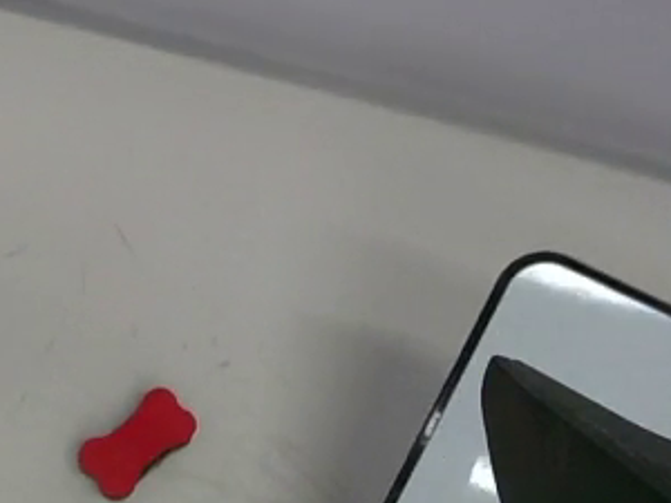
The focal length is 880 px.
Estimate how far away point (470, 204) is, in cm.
68.4
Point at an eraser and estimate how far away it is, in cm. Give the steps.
Pixel: (137, 445)
Endpoints: (92, 481), (181, 403)
Span in pixels = sqrt((181 - 92)^2 + (481 - 403)^2) = 118 px
Physical span ≈ 7.2 cm
Distance = focal length * physical span / span in pixels = 880 * 7.2 / 118 = 53.7 cm
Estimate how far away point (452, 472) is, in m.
0.45
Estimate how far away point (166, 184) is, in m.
0.65
